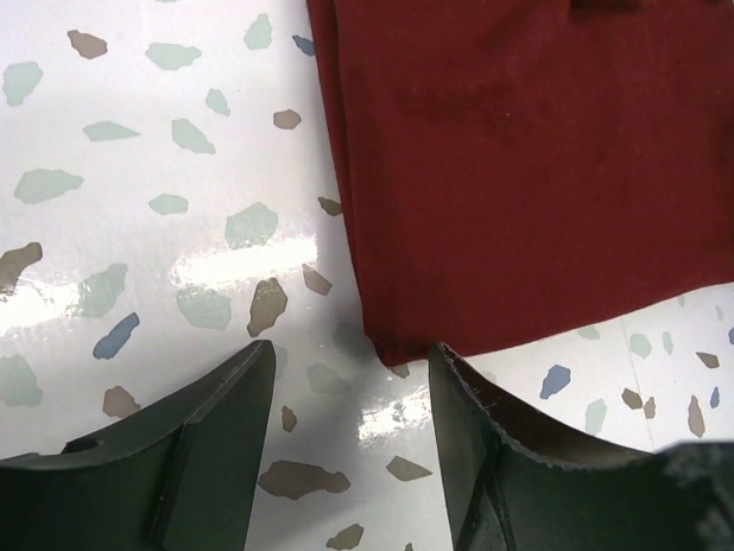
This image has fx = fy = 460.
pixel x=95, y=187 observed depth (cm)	14.3
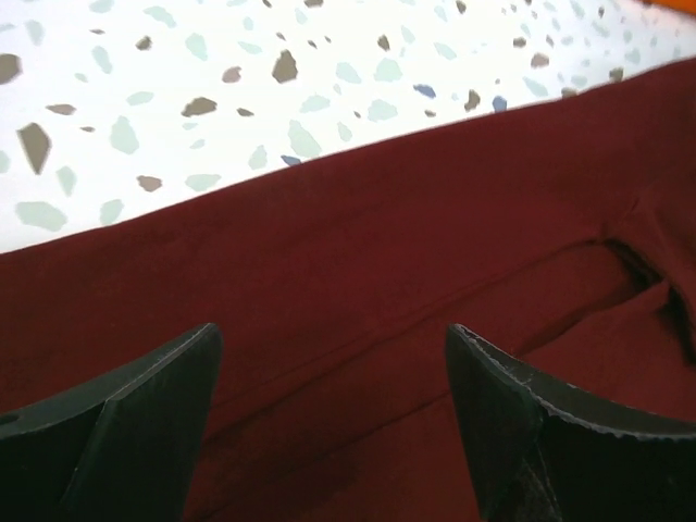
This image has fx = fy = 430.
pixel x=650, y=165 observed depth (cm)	29.4
